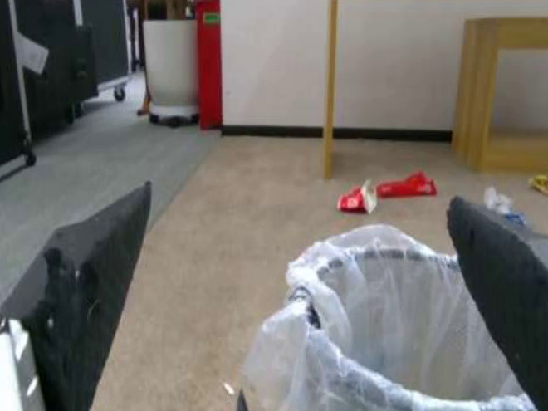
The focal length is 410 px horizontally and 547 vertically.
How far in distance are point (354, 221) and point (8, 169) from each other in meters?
1.402

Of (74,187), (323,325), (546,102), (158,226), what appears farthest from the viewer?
(546,102)

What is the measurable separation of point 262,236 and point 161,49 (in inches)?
59.27

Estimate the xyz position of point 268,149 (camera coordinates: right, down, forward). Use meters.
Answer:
(-0.026, -0.209, 2.025)

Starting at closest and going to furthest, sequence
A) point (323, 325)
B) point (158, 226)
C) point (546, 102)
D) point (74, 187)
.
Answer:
point (323, 325), point (158, 226), point (74, 187), point (546, 102)

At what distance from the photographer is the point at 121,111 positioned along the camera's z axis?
291.5cm

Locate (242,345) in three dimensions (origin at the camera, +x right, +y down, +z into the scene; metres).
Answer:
(-0.062, 0.212, 0.806)

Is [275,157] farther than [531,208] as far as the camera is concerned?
Yes

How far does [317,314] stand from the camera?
0.404m

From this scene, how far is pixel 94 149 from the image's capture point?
204.2 centimetres

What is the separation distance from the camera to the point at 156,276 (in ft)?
3.377

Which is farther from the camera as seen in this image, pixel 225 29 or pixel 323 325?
pixel 225 29

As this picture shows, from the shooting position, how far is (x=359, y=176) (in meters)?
1.679

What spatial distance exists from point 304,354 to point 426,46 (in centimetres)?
204.4

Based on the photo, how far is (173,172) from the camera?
1740 mm

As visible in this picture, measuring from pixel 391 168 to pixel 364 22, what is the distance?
2.229 feet

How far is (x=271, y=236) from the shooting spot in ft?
4.009

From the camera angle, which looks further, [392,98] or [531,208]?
[392,98]

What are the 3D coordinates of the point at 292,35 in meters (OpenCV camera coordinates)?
(0.099, -0.675, 2.139)

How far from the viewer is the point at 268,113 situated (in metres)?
2.228

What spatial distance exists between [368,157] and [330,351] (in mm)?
1653

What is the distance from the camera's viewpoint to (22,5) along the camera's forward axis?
99.65 inches

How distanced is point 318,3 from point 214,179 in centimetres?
96.6
